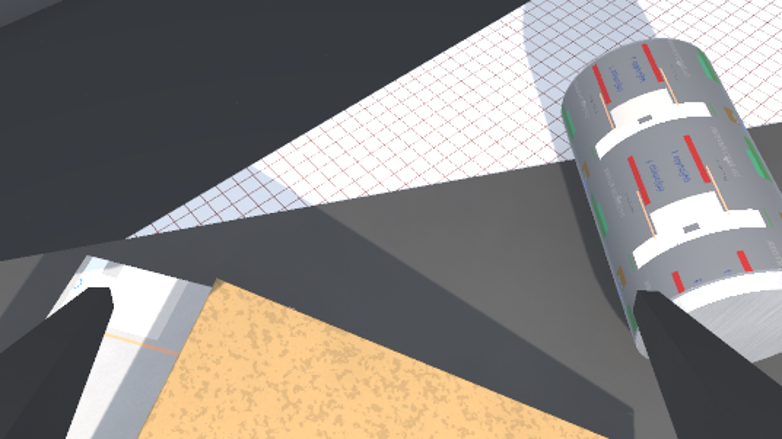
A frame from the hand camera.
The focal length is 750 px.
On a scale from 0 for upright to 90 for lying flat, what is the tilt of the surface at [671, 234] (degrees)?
50
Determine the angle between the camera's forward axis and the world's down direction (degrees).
37
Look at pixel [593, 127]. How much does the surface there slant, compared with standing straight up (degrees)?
25
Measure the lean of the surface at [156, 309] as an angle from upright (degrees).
90
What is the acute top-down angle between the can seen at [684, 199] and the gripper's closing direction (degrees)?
85
